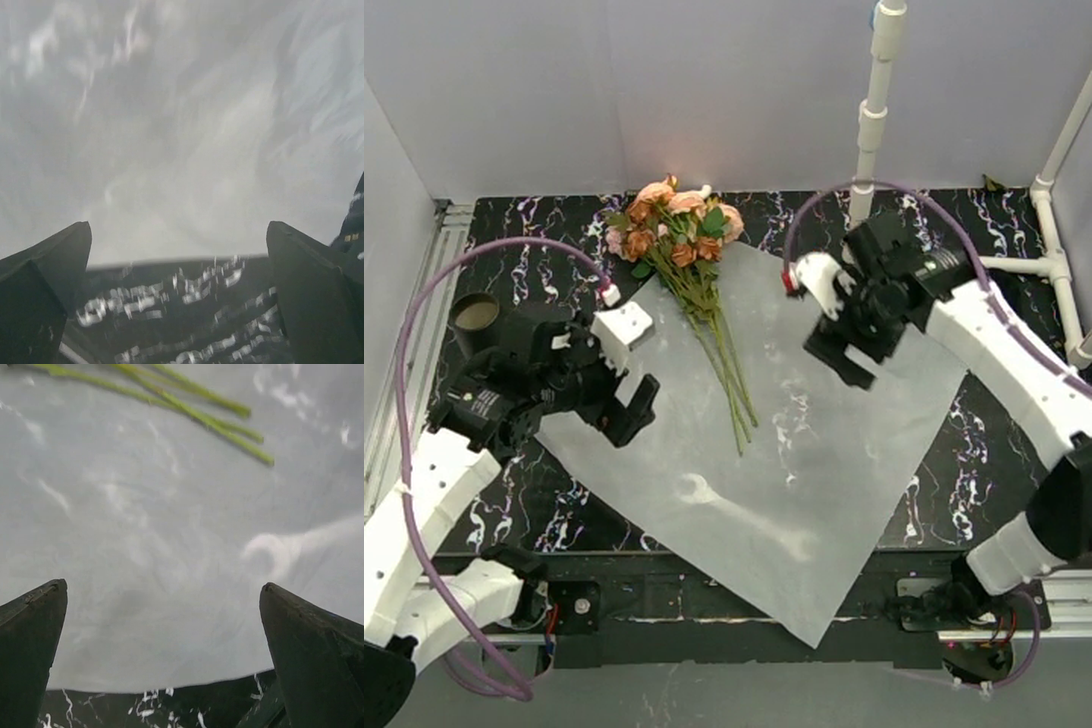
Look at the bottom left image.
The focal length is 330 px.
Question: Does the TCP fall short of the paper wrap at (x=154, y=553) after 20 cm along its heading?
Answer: No.

